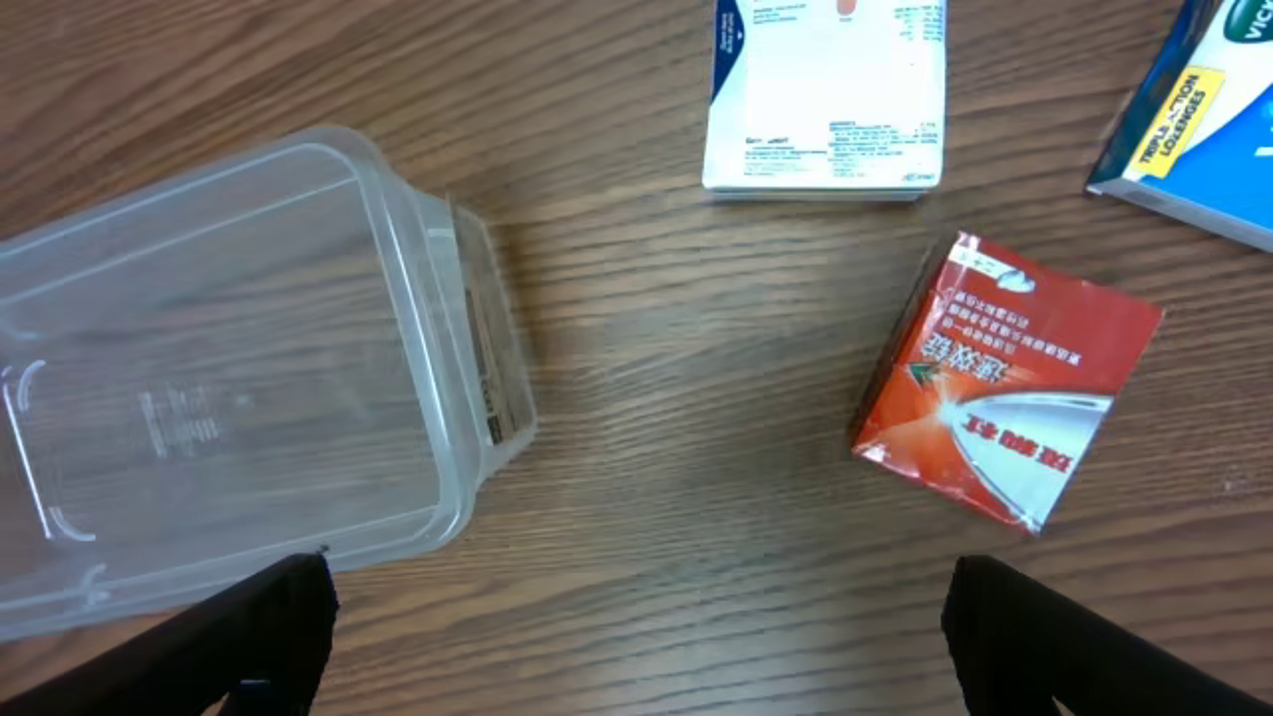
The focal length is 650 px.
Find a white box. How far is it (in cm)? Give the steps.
Location: (828, 88)
Opposite edges: (713, 100), (943, 100)
Size in pixels = 943 - 713 = 230 px
Physical size ≈ 7.6 cm
Distance = focal length × physical size / size in pixels = 650 × 7.6 / 230 = 21.5 cm
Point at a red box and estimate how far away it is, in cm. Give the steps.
Location: (1019, 341)
Opposite edges: (950, 496), (1051, 272)
Size in pixels = √((1051 - 950)² + (496 - 272)²) = 246 px
Physical size ≈ 8.4 cm
Distance = focal length × physical size / size in pixels = 650 × 8.4 / 246 = 22.2 cm
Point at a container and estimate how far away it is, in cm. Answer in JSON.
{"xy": [267, 386], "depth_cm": 31.8}
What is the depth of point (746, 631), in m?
0.28
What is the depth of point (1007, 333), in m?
0.22
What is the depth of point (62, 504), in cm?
35.2
